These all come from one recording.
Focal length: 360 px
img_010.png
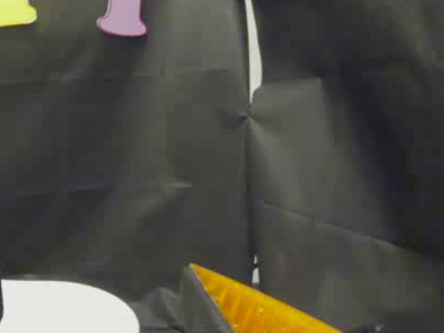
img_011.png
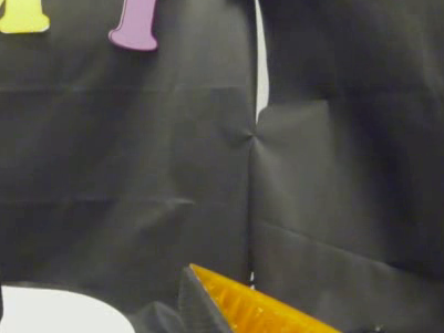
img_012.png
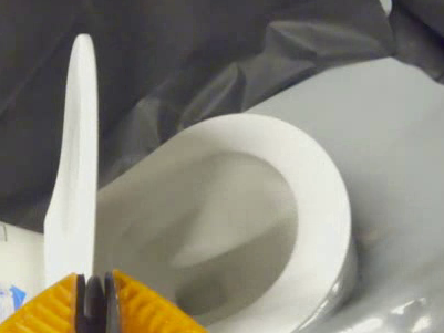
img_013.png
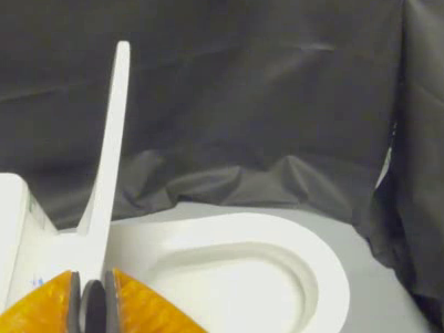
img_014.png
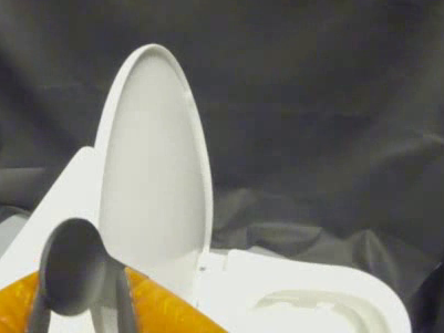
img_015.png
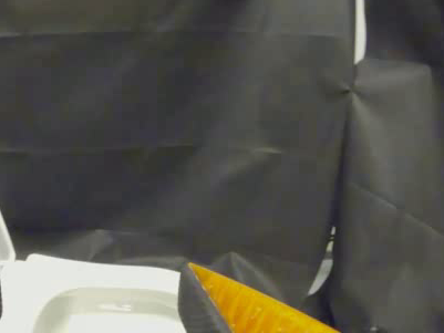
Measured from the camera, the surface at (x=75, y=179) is 40.9 inches away.
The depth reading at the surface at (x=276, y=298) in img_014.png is 22.3 inches.
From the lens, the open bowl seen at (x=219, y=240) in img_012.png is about 23.4 inches away.
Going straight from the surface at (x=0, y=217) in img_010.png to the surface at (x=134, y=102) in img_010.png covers 24.4 inches.
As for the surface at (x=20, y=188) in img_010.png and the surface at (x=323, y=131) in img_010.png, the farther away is the surface at (x=20, y=188) in img_010.png.
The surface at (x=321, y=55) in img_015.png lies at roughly 38.2 inches from the camera.
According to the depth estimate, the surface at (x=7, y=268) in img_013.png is 13.5 inches from the camera.
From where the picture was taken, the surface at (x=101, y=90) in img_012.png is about 37.8 inches away.
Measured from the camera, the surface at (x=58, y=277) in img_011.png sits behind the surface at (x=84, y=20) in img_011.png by 6.1 inches.
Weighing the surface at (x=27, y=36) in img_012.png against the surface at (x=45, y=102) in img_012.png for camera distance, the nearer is the surface at (x=27, y=36) in img_012.png.
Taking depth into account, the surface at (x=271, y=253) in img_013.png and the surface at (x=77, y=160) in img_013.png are 28.4 inches apart.
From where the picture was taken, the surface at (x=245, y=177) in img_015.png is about 44.6 inches away.
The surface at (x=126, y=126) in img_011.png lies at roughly 43.2 inches from the camera.
